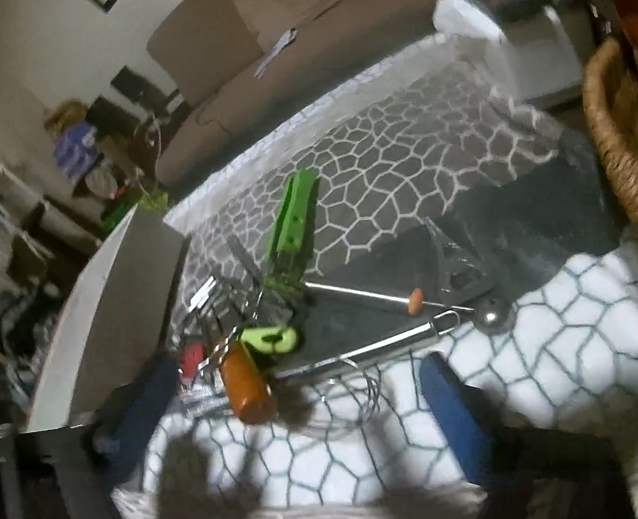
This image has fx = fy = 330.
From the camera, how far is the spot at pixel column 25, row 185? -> 1005mm.
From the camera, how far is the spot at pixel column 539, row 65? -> 191mm.
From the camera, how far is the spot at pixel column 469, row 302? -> 191mm.
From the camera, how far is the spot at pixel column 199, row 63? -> 1321mm.
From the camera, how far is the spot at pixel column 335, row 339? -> 243mm.
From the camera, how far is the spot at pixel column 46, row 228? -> 1331mm.
